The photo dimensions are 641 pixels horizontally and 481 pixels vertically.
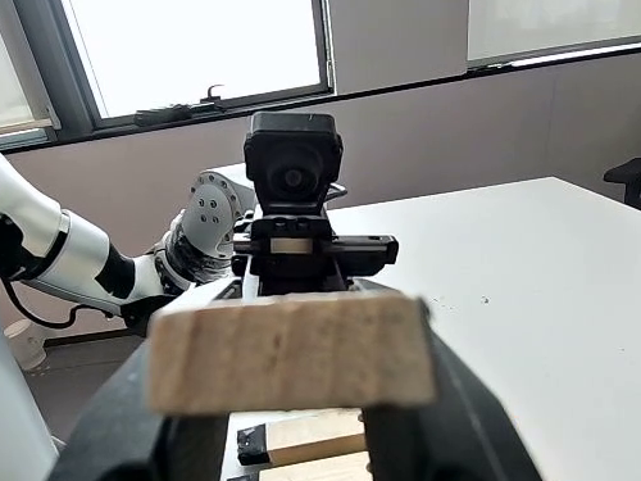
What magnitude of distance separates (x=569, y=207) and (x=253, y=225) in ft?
2.362

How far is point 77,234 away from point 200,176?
130 millimetres

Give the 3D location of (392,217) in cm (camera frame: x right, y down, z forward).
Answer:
(14.7, -4.6, 79.9)

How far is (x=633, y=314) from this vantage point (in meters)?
0.442

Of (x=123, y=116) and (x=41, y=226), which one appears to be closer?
(x=41, y=226)

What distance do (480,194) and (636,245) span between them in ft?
1.010

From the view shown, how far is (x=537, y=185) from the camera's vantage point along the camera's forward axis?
0.840 meters

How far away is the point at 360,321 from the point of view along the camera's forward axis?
0.062 meters

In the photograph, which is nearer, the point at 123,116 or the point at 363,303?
the point at 363,303

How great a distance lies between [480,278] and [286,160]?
1.428 feet

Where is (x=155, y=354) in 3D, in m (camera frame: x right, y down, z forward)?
(-0.027, 0.019, 0.062)

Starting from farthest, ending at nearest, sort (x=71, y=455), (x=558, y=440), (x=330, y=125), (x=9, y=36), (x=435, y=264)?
1. (x=9, y=36)
2. (x=435, y=264)
3. (x=558, y=440)
4. (x=330, y=125)
5. (x=71, y=455)

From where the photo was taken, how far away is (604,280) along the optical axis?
0.512 m

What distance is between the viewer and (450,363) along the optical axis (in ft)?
0.230

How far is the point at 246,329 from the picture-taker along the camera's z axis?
0.200ft

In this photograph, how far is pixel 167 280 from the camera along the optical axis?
409 mm

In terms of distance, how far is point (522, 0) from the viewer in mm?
1301

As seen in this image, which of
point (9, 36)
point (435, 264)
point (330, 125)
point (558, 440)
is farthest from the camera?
point (9, 36)

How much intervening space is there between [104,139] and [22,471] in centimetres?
122.0

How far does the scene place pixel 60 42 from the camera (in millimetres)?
1251

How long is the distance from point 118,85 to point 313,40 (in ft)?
2.177

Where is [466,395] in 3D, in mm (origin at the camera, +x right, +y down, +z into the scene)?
(24, 25, 63)
